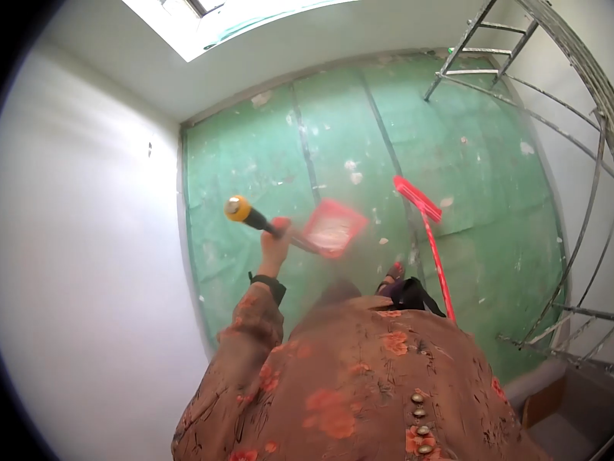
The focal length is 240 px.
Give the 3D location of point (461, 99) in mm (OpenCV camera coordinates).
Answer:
(1033, -933, 1196)

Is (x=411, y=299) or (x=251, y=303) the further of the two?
(x=251, y=303)

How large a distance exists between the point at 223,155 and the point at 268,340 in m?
1.572

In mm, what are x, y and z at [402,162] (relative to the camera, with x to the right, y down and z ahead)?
(568, -415, 1302)

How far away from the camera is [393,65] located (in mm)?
1353

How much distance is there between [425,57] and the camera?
130.8 cm

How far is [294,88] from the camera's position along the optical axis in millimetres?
1531

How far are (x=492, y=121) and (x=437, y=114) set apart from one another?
418 millimetres

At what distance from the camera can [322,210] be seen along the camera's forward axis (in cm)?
119.3

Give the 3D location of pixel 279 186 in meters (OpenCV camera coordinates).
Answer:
(-0.179, -0.281, 1.492)

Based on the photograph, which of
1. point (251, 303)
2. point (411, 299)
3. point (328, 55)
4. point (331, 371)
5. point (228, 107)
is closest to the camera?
point (331, 371)

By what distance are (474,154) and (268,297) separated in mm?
1464

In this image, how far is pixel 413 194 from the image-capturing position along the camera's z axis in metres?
1.017

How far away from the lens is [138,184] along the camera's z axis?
141.3 centimetres

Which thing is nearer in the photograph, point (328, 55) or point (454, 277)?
point (454, 277)

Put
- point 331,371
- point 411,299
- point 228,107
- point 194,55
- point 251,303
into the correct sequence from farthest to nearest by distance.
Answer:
1. point 228,107
2. point 194,55
3. point 251,303
4. point 411,299
5. point 331,371

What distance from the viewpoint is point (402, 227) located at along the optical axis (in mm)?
1263

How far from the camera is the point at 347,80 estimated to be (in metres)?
1.419

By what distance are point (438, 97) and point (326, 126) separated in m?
0.820

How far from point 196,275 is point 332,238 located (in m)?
1.057

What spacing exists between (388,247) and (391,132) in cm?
72.9

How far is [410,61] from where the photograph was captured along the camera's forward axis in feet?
4.323

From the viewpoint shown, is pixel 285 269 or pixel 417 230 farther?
pixel 285 269
